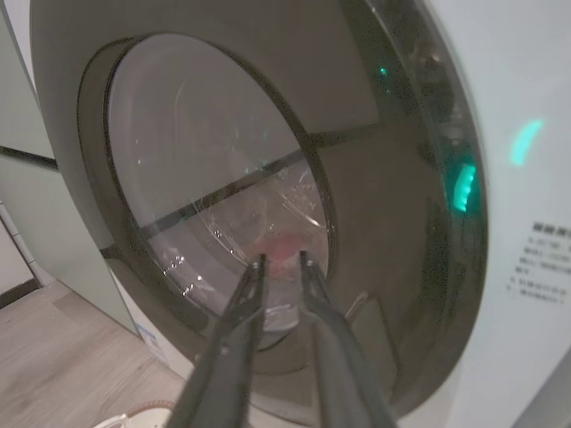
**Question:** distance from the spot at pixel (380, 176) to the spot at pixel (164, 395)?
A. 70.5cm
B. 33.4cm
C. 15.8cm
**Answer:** A.

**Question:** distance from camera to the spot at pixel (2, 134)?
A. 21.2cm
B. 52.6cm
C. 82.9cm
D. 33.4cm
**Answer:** B.

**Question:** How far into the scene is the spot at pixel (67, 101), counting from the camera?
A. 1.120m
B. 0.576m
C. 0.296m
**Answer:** C.

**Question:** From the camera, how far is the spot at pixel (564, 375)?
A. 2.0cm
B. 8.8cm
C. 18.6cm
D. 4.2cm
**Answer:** C.

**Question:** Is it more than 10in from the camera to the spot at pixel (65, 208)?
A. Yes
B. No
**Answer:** A.

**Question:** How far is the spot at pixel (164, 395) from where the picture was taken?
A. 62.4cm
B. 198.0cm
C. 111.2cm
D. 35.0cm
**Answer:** A.

